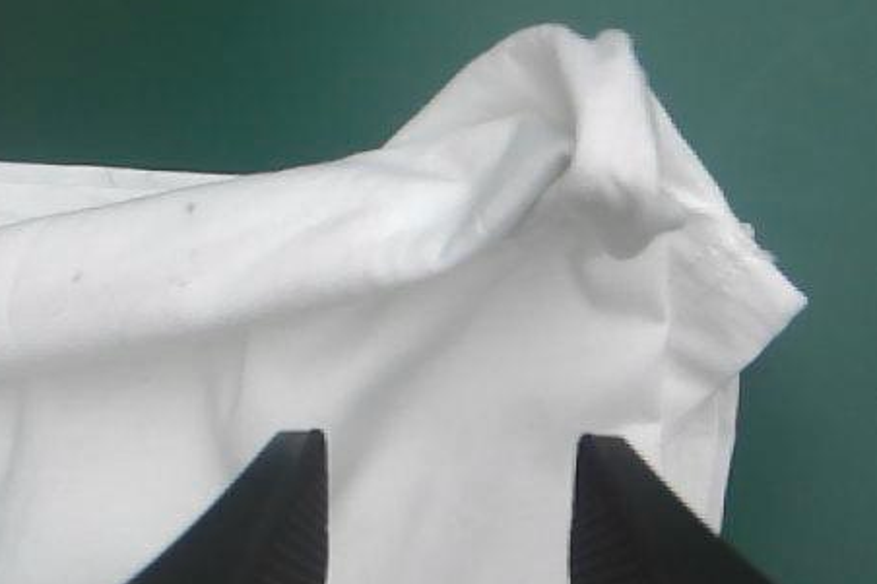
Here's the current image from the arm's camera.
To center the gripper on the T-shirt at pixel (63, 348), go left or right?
left

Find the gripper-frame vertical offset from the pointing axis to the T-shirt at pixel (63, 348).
down 3.1 centimetres

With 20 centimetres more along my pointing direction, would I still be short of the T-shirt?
no

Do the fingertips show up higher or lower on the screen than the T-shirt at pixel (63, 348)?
lower

